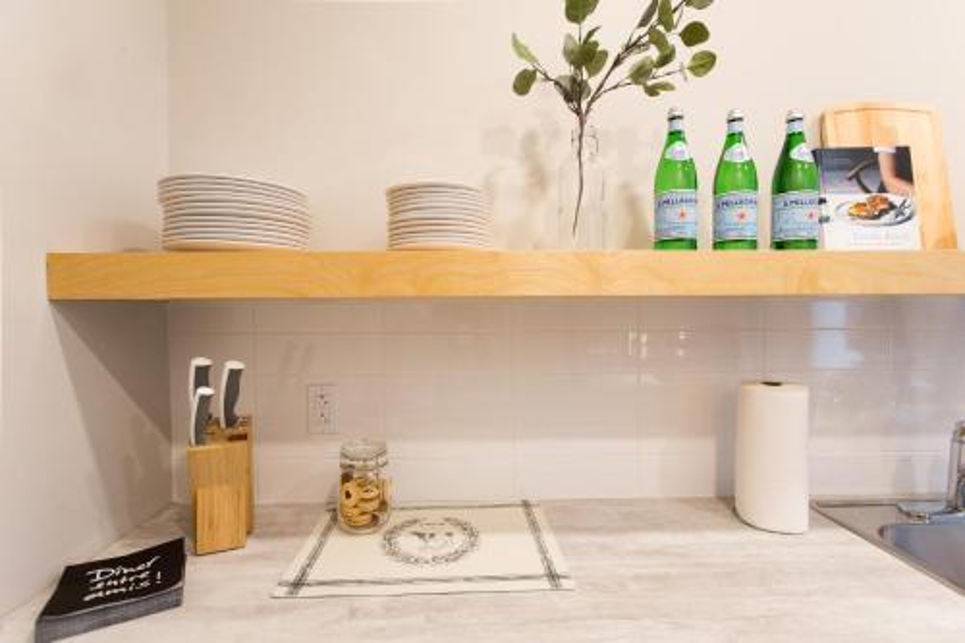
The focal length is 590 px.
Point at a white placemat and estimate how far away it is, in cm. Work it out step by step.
Position in the image: (431, 553)
Edge pixels: (288, 568), (554, 545)
Apparent span = √((554 − 288)² + (568 − 545)²) = 267 px
Real span ≈ 49.3 cm
Depth = focal length × real span / apparent span = 590 × 49.3 / 267 = 108.9 cm
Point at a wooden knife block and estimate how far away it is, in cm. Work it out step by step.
Position in the image: (222, 489)
Edge pixels: (215, 553), (226, 429)
Apparent span = √((226 − 215)² + (553 − 429)²) = 124 px
Real span ≈ 23.2 cm
Depth = focal length × real span / apparent span = 590 × 23.2 / 124 = 110.4 cm
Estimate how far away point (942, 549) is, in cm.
124.4
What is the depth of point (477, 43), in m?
1.34
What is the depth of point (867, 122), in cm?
131.0
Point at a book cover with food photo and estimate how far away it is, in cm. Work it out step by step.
Position in the image: (869, 199)
Edge pixels: (846, 147), (892, 250)
Apparent span = √((892 − 846)² + (250 − 147)²) = 113 px
Real span ≈ 23.2 cm
Depth = focal length × real span / apparent span = 590 × 23.2 / 113 = 121.1 cm
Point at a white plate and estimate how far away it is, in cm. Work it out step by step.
Position in the image: (228, 199)
Edge pixels: (159, 195), (307, 207)
Apparent span = √((307 − 159)² + (207 − 195)²) = 148 px
Real span ≈ 25.9 cm
Depth = focal length × real span / apparent span = 590 × 25.9 / 148 = 103.2 cm
